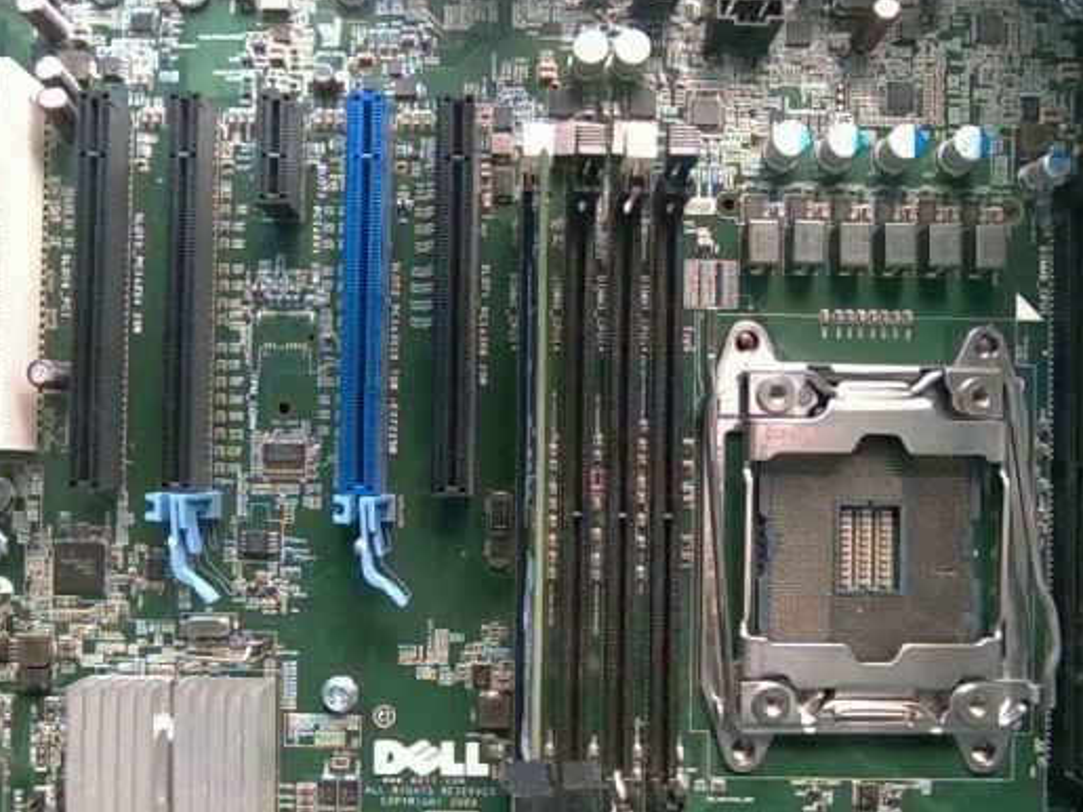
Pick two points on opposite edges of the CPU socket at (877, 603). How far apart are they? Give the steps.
Real size ≈ 8.4 cm
Edges: (876, 732), (879, 366)
Size in pixels = √((879 − 876)² + (732 − 366)²) = 366 px
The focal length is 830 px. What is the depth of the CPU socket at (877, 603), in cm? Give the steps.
Depth = focal length × real size / size in pixels = 830 × 8.4 / 366 = 19.0 cm
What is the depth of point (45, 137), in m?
0.191
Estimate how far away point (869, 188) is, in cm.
19.4
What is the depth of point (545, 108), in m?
0.194
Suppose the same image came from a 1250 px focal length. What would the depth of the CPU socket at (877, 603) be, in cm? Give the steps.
Depth = focal length × real size / size in pixels = 1250 × 8.4 / 366 = 28.7 cm
